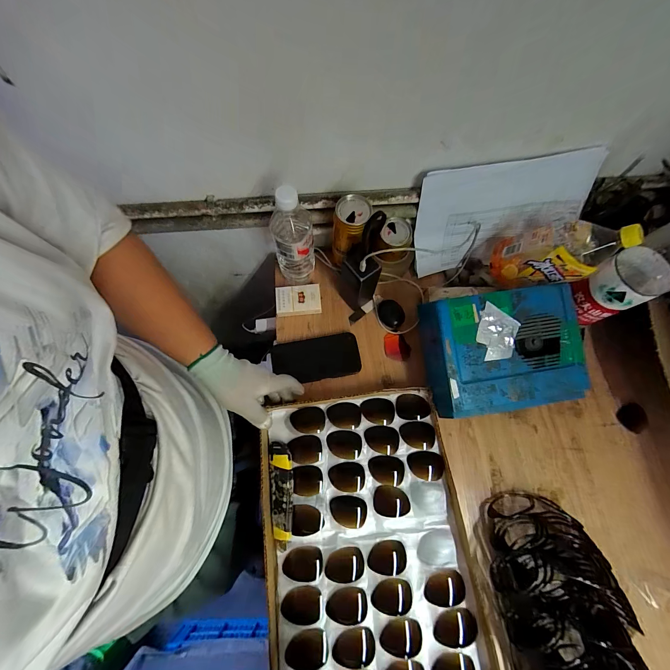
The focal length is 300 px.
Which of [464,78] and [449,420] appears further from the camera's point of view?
[449,420]

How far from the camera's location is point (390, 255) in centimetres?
57.0

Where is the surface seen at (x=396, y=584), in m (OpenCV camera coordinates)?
(0.098, 0.402, 0.481)

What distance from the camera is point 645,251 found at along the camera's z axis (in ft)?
1.528

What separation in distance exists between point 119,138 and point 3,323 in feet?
1.195

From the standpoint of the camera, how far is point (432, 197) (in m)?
0.528

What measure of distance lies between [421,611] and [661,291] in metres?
0.597

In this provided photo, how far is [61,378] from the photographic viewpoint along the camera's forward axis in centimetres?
21.8

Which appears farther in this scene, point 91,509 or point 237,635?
point 237,635

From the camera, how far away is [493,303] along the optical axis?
481mm

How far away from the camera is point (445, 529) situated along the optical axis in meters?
0.481

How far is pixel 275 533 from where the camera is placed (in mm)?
469

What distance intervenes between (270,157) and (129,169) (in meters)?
0.230

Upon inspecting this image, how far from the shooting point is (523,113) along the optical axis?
0.418m

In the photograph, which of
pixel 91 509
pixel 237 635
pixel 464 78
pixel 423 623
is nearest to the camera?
pixel 91 509

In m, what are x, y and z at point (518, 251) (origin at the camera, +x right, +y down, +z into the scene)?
(0.327, -0.150, 0.533)

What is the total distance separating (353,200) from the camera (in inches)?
19.45

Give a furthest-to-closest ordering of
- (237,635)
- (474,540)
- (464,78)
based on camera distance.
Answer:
(237,635)
(474,540)
(464,78)

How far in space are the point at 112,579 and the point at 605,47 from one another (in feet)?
2.408

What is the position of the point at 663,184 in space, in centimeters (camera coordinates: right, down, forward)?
(61.3, -28.2, 55.7)

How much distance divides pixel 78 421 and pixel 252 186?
0.396 metres

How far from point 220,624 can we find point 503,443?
121.0 cm

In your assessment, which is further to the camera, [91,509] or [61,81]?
[61,81]
